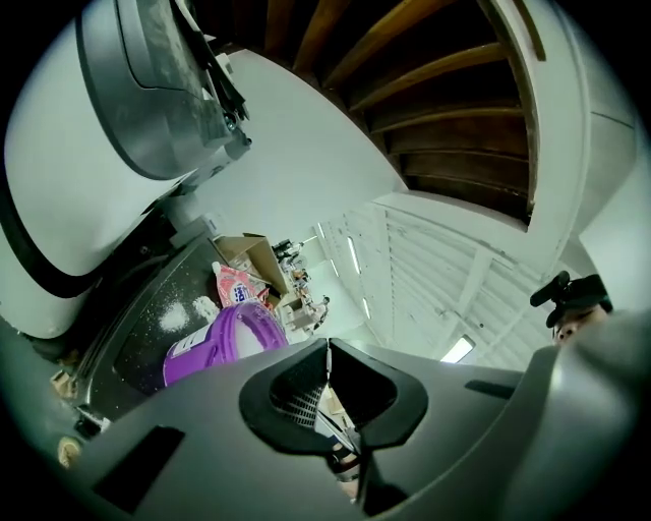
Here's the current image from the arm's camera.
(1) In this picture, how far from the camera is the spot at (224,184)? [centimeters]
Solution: 103.9 cm
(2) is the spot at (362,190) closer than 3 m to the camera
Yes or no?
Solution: yes
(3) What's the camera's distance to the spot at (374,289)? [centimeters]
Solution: 430.0 cm
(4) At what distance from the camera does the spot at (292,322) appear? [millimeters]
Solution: 4374 mm
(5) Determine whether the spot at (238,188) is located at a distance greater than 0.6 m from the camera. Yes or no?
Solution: yes
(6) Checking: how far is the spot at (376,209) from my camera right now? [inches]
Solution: 93.1 in
